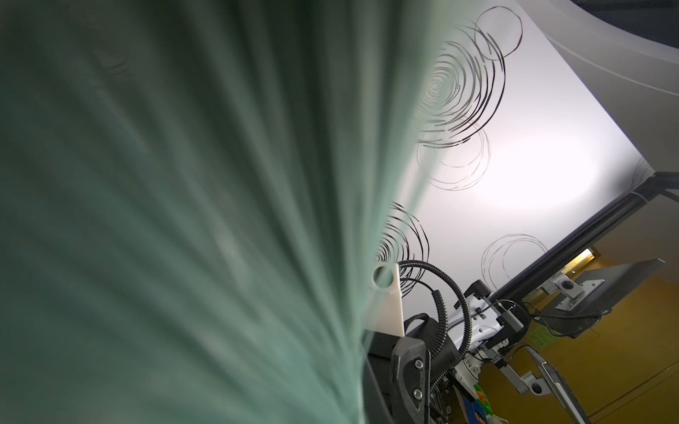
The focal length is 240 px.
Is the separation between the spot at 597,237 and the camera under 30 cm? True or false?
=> False
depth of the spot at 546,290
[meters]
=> Estimated at 0.704 m.
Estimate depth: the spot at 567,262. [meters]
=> Maybe 0.681 m.
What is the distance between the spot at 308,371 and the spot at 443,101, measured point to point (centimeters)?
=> It comes to 71.6 cm.
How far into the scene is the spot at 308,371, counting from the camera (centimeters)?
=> About 9.3 cm.
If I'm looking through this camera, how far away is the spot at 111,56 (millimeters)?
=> Around 109 mm.
